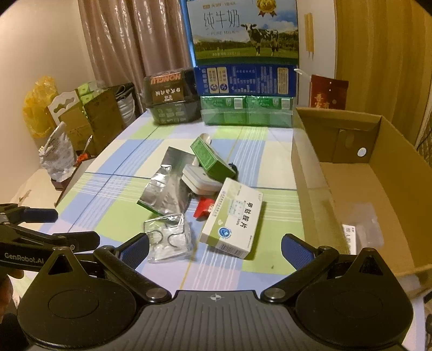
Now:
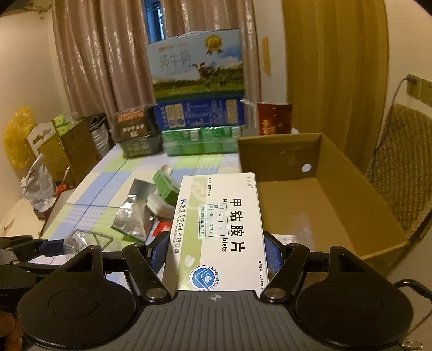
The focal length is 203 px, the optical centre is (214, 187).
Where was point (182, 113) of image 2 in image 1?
[226, 77]
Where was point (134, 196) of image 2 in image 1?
[168, 167]
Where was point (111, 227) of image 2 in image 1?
[138, 202]
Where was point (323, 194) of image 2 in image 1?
[378, 183]
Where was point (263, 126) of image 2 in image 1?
[316, 100]
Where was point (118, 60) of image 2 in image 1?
[148, 29]
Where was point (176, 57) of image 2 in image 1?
[223, 16]
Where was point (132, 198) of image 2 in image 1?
[166, 168]
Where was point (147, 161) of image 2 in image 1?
[182, 129]
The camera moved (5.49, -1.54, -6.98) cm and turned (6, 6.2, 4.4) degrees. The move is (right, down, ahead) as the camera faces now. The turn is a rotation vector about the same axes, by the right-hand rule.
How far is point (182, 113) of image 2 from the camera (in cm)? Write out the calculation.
In image 1: (226, 77)
Lens distortion: too large to triangulate
Depth ≈ 58.7 cm
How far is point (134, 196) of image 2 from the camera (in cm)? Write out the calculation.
In image 1: (168, 167)
Lens distortion: too large to triangulate
Depth ≈ 43.9 cm
